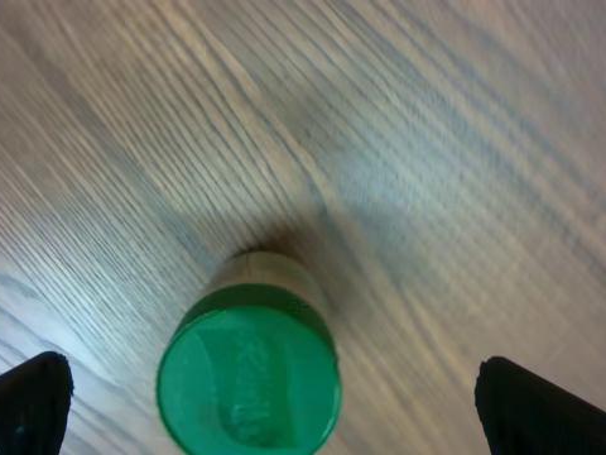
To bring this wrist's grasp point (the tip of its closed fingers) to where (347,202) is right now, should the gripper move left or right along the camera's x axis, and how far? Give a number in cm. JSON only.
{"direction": "right", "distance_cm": 2.8}

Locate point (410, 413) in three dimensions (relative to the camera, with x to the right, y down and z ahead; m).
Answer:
(0.062, 0.107, 0.237)

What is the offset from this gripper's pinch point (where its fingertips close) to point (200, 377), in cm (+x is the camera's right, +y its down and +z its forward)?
(-2.9, 1.5, 3.8)

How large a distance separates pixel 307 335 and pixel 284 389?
0.064 feet

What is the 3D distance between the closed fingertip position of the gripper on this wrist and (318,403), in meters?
0.048

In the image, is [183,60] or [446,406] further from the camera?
[446,406]

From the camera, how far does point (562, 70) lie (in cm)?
20.9

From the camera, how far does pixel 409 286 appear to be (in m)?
0.226

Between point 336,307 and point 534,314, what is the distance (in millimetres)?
109

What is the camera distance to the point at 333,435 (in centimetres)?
23.8

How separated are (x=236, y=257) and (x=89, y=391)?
0.391 ft

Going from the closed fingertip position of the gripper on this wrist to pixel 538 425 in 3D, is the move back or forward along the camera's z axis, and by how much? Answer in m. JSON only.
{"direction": "back", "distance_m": 0.018}

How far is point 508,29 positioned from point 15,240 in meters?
0.280

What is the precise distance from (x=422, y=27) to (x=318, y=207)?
103 mm

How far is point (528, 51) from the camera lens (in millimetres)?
208

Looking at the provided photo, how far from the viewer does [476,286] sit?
8.92 inches

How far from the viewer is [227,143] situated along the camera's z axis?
0.210 metres

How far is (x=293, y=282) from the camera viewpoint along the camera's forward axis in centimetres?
17.2

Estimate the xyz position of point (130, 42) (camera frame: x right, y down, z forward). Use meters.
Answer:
(-0.087, -0.093, 0.201)

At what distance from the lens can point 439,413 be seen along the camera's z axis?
238 mm

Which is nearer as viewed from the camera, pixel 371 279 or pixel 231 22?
pixel 231 22

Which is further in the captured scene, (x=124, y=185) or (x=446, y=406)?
(x=446, y=406)

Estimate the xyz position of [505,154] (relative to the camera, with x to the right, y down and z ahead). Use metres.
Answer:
(0.104, -0.037, 0.216)

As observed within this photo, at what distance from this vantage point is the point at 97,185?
8.34 inches
